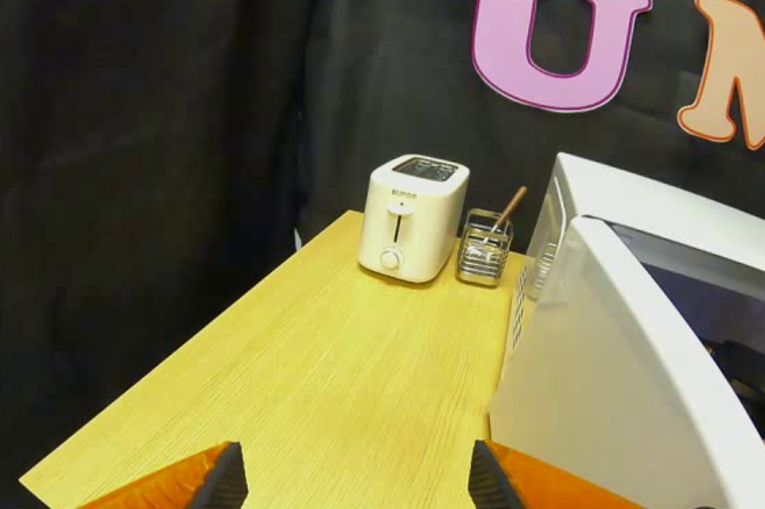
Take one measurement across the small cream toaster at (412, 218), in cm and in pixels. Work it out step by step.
Actual span ≈ 13.6 cm
Edge pixels: (364, 209), (456, 227)
Span in pixels = √((456 - 364)² + (227 - 209)²) = 94 px
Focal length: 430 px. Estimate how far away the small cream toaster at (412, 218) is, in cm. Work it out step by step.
Distance from the camera = focal length · actual span / span in pixels = 430 · 13.6 / 94 = 62.2 cm
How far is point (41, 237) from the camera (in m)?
0.397
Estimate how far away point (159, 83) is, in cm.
48.5
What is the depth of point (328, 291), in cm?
59.2
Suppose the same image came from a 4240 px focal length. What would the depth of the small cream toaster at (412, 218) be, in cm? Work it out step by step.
Distance from the camera = focal length · actual span / span in pixels = 4240 · 13.6 / 94 = 613.4 cm
